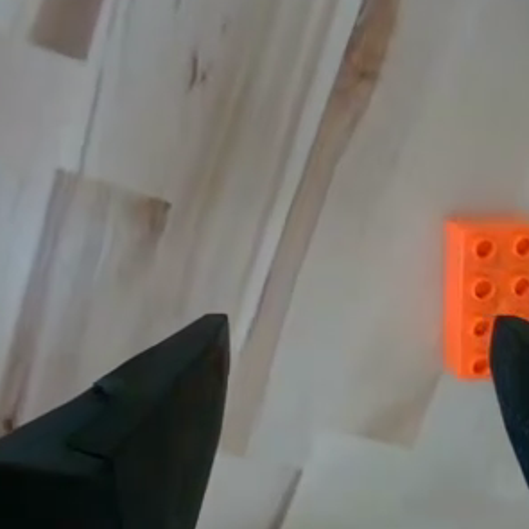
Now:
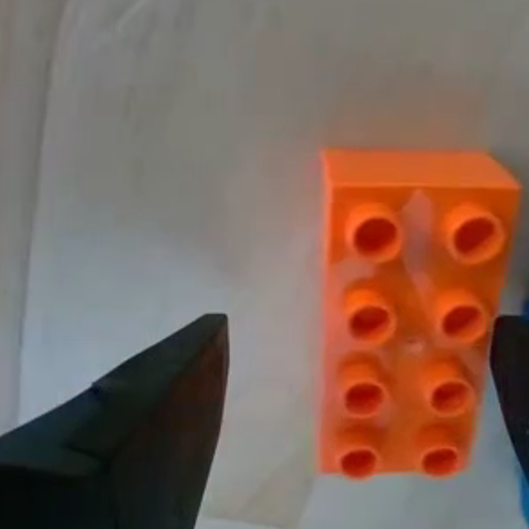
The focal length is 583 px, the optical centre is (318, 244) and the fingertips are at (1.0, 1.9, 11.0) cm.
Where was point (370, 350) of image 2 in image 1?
[483, 305]
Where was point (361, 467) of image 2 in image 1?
[481, 369]
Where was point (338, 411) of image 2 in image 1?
[471, 337]
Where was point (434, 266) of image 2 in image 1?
[508, 262]
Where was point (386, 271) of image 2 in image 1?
[487, 267]
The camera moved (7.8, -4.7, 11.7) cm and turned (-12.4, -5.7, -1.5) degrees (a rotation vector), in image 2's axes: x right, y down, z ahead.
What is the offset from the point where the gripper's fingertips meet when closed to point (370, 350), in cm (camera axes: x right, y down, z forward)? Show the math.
In image 1: (483, 305)
Lens distortion: small
Without the rotation = (483, 305) rotated by (12.4, 5.7, 1.5) degrees = (548, 183)
Parallax in x = 548 − 370 = 178 px
Pixels from centre = 548 − 318 = 230 px
Depth = (focal length × move right − pixels from centre × move ahead) ÷ parallax = (583 × 7.8 − 230 × 11.7) ÷ 178 = (4547.4 − 2691) ÷ 178 = 1856.4 ÷ 178 = 10.4 cm
Right of the camera = (x − centre x) × depth ÷ focal length = (370 − 318) × 10.4 ÷ 583 = 0.9 cm
Down from the camera = (y − centre y) × depth ÷ focal length = (350 − 244) × 10.4 ÷ 583 = 1.9 cm
From the fingertips = (right, down, depth) − fingertips = (0.9, 1.9, 10.4) − (1.0, 1.9, 11.0) = (-0.1, 0.0, -0.6) cm
Between the fingers? yes
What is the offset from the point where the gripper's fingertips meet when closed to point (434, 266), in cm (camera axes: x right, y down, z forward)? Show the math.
In image 1: (508, 262)
Lens distortion: small
Without the rotation = (508, 262) rotated by (12.4, 5.7, 1.5) degrees = (580, 139)
Parallax in x = 580 − 434 = 146 px
Pixels from centre = 580 − 318 = 262 px
Depth = (focal length × move right − pixels from centre × move ahead) ÷ parallax = (583 × 7.8 − 262 × 11.7) ÷ 146 = (4547.4 − 3065.4) ÷ 146 = 1482 ÷ 146 = 10.2 cm
Right of the camera = (x − centre x) × depth ÷ focal length = (434 − 318) × 10.2 ÷ 583 = 2.0 cm
Down from the camera = (y − centre y) × depth ÷ focal length = (266 − 244) × 10.2 ÷ 583 = 0.4 cm
From the fingertips = (right, down, depth) − fingertips = (2.0, 0.4, 10.2) − (1.0, 1.9, 11.0) = (1.0, -1.5, -0.8) cm
Between the fingers? maybe
